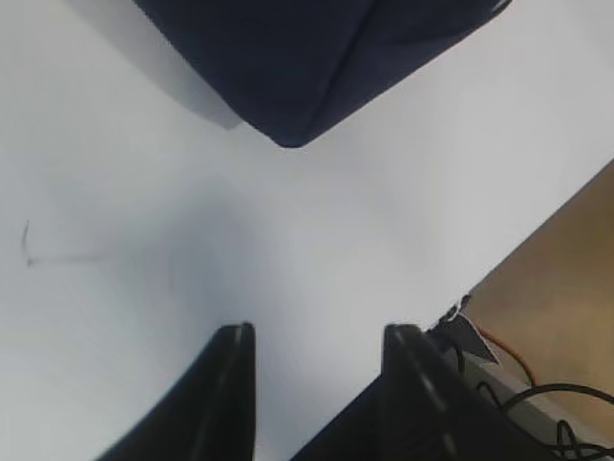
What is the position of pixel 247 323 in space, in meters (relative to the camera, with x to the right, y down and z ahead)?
(-0.028, 0.044, 0.319)

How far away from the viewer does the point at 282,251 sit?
12.97 inches

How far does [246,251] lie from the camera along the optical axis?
32.3cm

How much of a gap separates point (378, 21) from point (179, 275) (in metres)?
0.166

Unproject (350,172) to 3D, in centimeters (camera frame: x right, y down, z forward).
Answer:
(2.2, -3.0, 34.4)

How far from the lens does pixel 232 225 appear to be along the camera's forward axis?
322 millimetres

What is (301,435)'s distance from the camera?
32.6 cm

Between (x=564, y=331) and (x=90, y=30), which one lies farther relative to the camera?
(x=564, y=331)

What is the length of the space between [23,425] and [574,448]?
0.600 metres

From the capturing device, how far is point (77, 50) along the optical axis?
305 millimetres

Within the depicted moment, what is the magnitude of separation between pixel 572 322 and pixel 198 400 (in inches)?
53.80

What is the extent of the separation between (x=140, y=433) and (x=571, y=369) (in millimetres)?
1378

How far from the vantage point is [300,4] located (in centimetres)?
20.0

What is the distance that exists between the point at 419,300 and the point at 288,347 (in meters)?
0.075

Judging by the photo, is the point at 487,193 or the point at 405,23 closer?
the point at 405,23

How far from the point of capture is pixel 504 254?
0.372m

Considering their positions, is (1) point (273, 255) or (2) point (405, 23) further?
(1) point (273, 255)

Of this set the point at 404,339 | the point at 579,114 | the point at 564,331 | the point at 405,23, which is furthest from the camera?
the point at 564,331

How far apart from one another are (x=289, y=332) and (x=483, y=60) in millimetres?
188

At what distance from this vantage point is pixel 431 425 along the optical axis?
86 mm

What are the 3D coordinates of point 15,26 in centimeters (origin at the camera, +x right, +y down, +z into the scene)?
(-13.1, -9.2, 29.8)

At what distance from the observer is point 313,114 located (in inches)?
9.69

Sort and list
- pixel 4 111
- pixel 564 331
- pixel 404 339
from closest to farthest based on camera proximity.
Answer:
pixel 404 339 → pixel 4 111 → pixel 564 331
